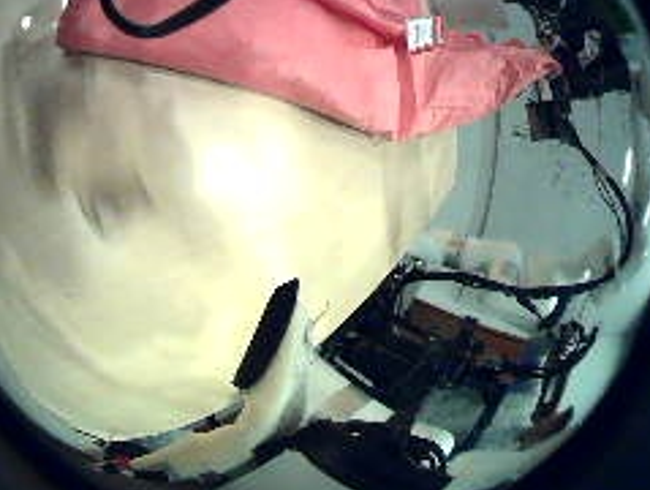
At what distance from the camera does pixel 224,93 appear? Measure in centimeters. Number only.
10
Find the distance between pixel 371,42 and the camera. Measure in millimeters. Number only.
161
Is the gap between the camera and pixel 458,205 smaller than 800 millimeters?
no
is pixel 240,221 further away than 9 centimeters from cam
yes
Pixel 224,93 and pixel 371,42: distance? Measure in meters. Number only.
0.20
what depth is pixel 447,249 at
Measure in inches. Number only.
20
